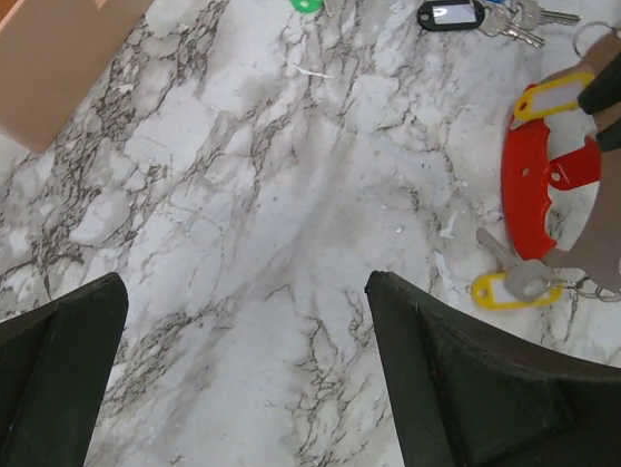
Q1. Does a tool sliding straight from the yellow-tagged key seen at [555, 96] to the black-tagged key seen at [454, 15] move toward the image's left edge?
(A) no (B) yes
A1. (B)

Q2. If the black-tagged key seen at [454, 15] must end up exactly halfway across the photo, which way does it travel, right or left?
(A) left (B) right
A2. (A)

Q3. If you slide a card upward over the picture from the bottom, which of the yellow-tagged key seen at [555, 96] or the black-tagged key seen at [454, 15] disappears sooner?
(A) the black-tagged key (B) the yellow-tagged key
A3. (B)

